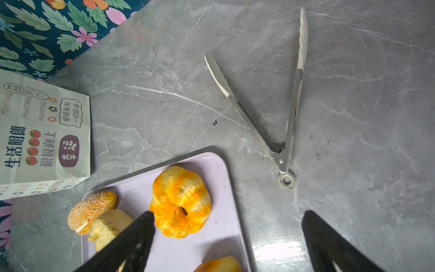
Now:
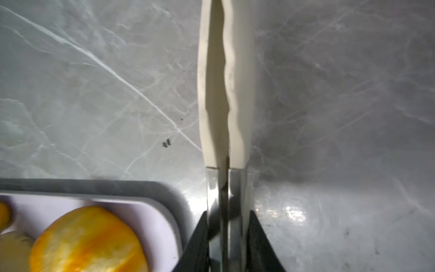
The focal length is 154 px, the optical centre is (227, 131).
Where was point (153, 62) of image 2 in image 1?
[206, 88]
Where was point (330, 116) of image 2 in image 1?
[286, 87]
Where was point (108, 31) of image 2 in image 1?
[184, 82]
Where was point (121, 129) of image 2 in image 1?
[190, 124]
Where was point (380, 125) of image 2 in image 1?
[307, 85]
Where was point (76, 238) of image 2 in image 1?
[175, 174]
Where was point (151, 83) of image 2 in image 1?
[205, 98]
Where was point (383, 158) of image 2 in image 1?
[313, 97]
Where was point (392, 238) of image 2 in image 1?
[332, 132]
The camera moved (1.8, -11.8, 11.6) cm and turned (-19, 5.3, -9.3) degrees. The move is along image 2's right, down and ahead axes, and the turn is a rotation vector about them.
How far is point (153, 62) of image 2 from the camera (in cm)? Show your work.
Match in image 1: (206, 88)
Lens distortion: small
With the camera's turn undone = (206, 88) rotated by (19, -5.3, 9.3) degrees = (200, 19)
Shift in x = 200 - 153 = 47 px
Pixels from centre = 200 - 227 = -27 px
Depth = (focal length * move right - pixels from centre * move ahead) / shift = (154 * 1.8 - (-27) * 11.6) / 47 = (277.2 - (-313.2)) / 47 = 590.4 / 47 = 12.6 cm
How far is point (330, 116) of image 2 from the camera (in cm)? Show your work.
Match in image 1: (286, 87)
Lens distortion: small
With the camera's turn undone = (286, 87) rotated by (19, -5.3, 9.3) degrees = (289, 38)
Shift in y = 38 - 116 = -78 px
Pixels from centre = 38 - 131 = -93 px
Depth = (focal length * move down - pixels from centre * move ahead) / shift = (154 * (-11.8) - (-93) * 11.6) / (-78) = (-1817.2 - (-1078.8)) / (-78) = -738.4 / (-78) = 9.5 cm
